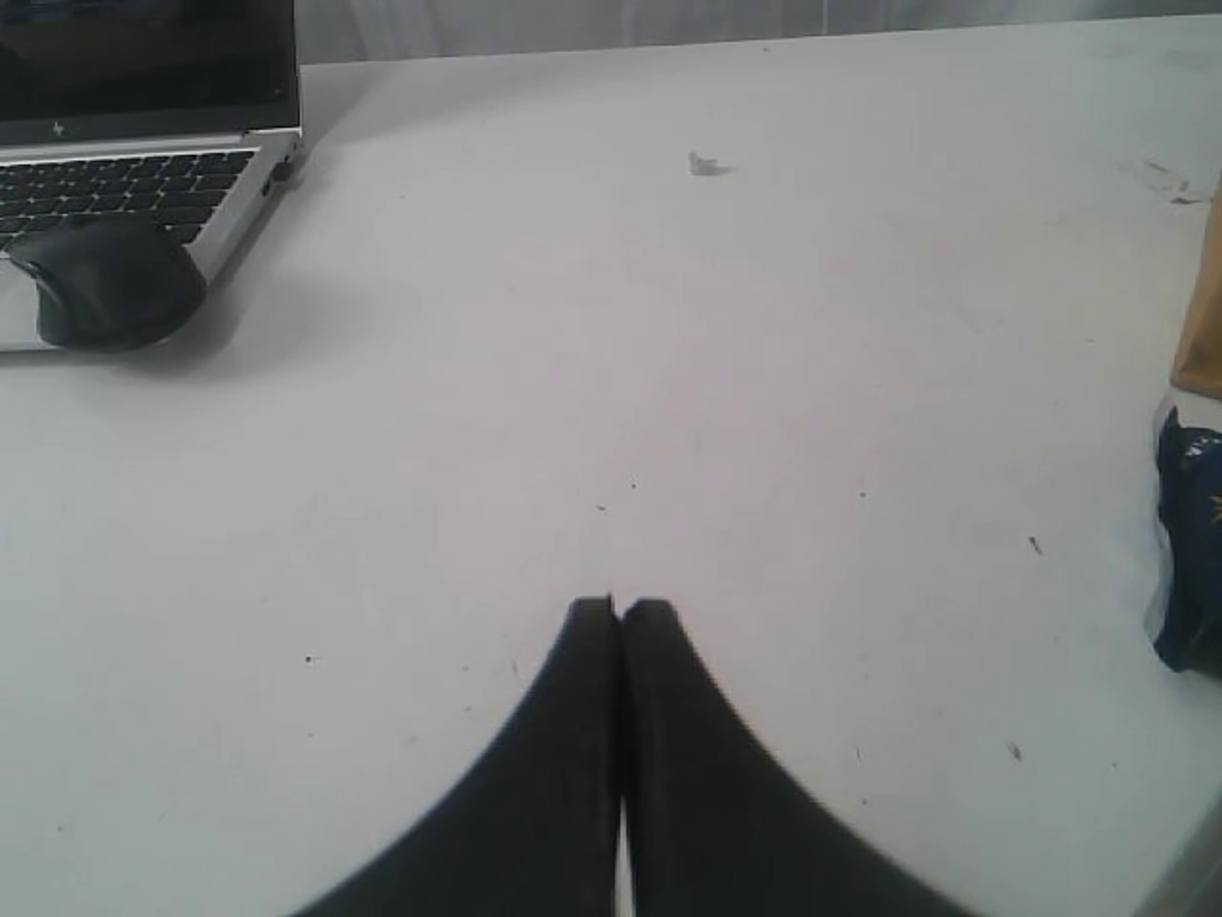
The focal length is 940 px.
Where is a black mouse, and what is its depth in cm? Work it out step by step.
Pixel: (121, 285)
Endpoints: (38, 310), (185, 252)
Size in the image = √((185 - 38)² + (310 - 252)²) = 158 px
Real size ≈ 6.2 cm
Distance from the camera = focal length × real size / size in the image = 940 × 6.2 / 158 = 36.9 cm
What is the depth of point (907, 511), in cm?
30.9
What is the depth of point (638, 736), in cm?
8.6
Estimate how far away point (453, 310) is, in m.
0.417
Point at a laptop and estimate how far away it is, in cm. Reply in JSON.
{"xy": [155, 109], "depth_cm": 53.3}
